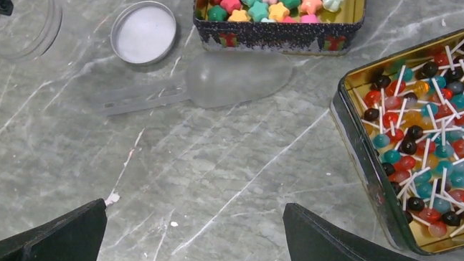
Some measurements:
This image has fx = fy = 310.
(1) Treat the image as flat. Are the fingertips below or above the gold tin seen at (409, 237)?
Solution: above
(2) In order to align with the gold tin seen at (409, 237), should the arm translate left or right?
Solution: right
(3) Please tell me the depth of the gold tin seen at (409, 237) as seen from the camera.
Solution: approx. 9.9 inches
